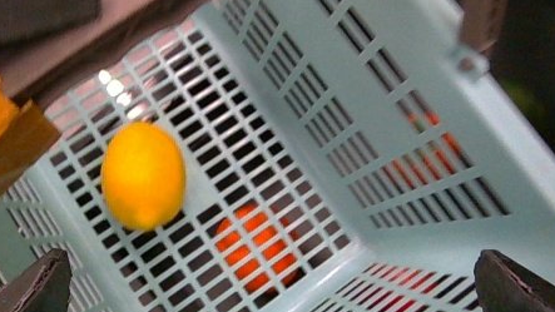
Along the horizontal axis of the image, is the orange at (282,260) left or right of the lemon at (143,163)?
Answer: right
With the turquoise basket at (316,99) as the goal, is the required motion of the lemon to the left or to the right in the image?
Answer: right
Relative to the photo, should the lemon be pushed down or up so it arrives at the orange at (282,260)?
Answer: down
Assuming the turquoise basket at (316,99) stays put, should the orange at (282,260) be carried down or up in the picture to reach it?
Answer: up
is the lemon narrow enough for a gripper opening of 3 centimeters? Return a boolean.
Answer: false
